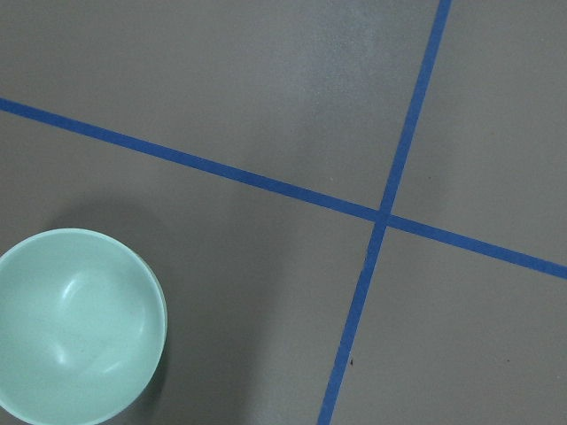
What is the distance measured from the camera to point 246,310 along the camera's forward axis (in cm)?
33.0

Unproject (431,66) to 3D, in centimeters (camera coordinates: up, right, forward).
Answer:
(12.1, 12.4, 34.3)

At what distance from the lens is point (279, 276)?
33.2 cm

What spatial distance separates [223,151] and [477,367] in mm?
269

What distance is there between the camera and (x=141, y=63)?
0.345 m

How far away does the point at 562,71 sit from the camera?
1.120 ft

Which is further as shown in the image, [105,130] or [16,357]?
[105,130]

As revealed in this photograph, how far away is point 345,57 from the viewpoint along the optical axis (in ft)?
1.129

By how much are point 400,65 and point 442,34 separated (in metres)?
0.045

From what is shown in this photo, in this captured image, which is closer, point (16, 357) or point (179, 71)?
point (16, 357)

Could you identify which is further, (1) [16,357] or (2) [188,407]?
(2) [188,407]

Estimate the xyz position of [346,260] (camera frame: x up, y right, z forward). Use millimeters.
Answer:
(-40, 51, 332)

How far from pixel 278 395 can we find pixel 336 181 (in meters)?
0.178

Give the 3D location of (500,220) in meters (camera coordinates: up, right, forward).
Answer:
(-0.007, 0.178, 0.334)

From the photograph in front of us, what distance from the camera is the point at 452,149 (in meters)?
0.338

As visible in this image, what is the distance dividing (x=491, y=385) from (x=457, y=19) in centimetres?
30.3

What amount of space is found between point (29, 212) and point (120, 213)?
0.076 metres

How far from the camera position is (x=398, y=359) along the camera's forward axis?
326 millimetres

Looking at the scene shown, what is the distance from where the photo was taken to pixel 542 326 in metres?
0.327

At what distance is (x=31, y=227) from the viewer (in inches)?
13.24

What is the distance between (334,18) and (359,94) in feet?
0.228
